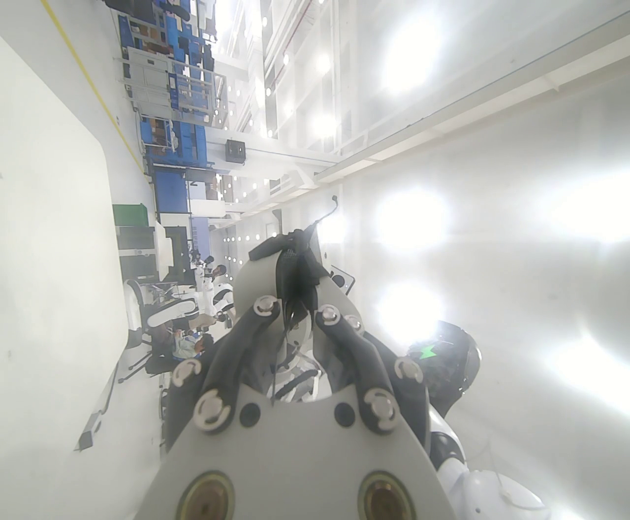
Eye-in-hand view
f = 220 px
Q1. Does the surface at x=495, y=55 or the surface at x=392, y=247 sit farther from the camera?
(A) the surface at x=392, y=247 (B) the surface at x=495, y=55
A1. A

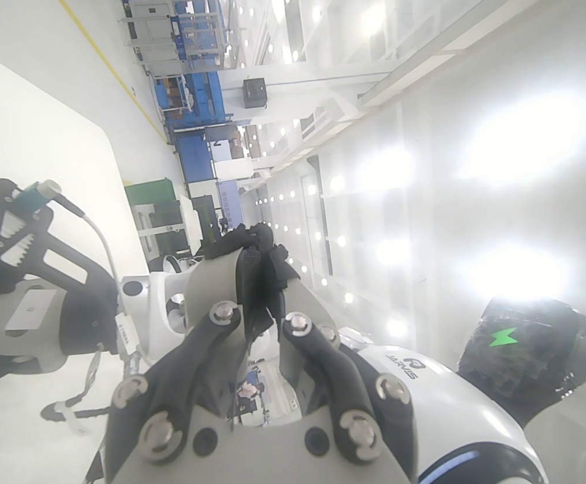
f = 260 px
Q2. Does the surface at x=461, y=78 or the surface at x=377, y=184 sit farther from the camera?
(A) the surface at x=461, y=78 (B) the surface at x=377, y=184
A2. B

